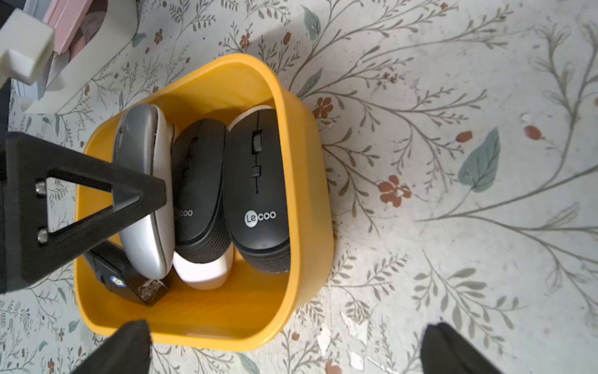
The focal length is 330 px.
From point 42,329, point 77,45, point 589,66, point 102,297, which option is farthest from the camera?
point 42,329

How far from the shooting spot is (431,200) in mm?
197

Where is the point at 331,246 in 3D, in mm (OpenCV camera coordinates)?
(21, 34, 214)

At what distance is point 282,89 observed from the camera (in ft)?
0.593

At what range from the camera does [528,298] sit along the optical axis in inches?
6.73

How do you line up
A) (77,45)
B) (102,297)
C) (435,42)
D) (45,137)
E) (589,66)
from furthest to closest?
(45,137) > (77,45) > (102,297) > (435,42) > (589,66)

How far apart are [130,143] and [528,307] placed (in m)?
0.242

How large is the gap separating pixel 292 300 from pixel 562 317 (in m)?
0.128

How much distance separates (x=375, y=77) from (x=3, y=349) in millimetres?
716

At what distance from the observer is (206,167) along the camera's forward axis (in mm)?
227

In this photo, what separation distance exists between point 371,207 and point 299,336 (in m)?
0.101

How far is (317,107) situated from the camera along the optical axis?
0.243 metres

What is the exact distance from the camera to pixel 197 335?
20.5cm

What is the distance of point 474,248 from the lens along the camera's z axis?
18.5 centimetres

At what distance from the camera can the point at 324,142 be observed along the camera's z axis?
23.8 centimetres

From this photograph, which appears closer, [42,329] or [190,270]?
[190,270]

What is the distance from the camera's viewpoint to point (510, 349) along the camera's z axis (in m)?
0.175

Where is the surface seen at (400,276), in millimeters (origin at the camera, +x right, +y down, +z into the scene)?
(61, 49, 205)

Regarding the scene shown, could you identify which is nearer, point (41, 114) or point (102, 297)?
point (102, 297)

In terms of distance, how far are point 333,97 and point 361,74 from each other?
0.082ft

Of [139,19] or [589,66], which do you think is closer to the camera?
[589,66]

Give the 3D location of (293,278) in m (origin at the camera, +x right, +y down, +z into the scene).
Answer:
(-0.003, 0.042, 0.168)

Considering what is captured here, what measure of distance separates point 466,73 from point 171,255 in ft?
0.701
